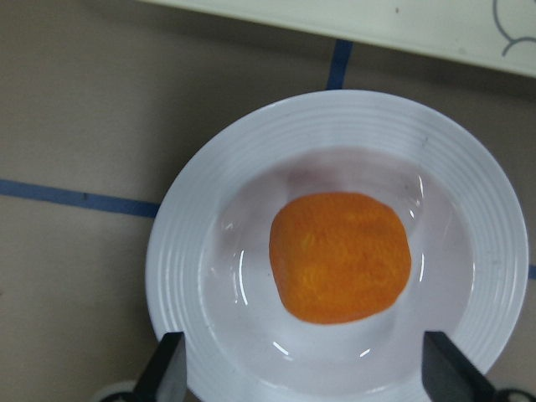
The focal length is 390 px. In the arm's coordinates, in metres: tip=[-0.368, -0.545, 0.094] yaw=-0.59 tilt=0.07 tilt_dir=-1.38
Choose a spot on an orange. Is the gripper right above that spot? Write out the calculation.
Orange: at (341, 257)
Where the gripper would land: (293, 310)
Offset right in the picture ≈ 0.022 m
Offset up in the picture ≈ 0.028 m
Picture right, in the arm's axes = (cos(yaw), sin(yaw)) = (cos(-0.59), sin(-0.59)) = (0.831, -0.556)
Picture up, in the arm's axes = (-sin(yaw), cos(yaw)) = (0.556, 0.831)
Move = offset right · picture right + offset up · picture up = 0.022 · (0.831, -0.556) + 0.028 · (0.556, 0.831) = (0.034, 0.011) m
New position = tip + move = (-0.368, -0.545) + (0.034, 0.011) = (-0.334, -0.534) m
Length of the move = √(0.034² + 0.011²) = 0.036 m
Lined up (within 0.02 m)? 0.036 ≥ 0.02, so no
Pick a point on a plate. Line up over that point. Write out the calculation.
Plate: at (386, 146)
Where the gripper would land: (293, 310)
Offset right in the picture ≈ 0.056 m
Offset up in the picture ≈ 0.077 m
Picture right, in the arm's axes = (cos(yaw), sin(yaw)) = (cos(-0.59), sin(-0.59)) = (0.831, -0.556)
Picture up, in the arm's axes = (-sin(yaw), cos(yaw)) = (0.556, 0.831)
Move = offset right · picture right + offset up · picture up = 0.056 · (0.831, -0.556) + 0.077 · (0.556, 0.831) = (0.089, 0.033) m
New position = tip + move = (-0.368, -0.545) + (0.089, 0.033) = (-0.279, -0.512) m
Length of the move = √(0.089² + 0.033²) = 0.095 m
Lined up before moving (within 0.02 m)? 0.095 ≥ 0.02, so no
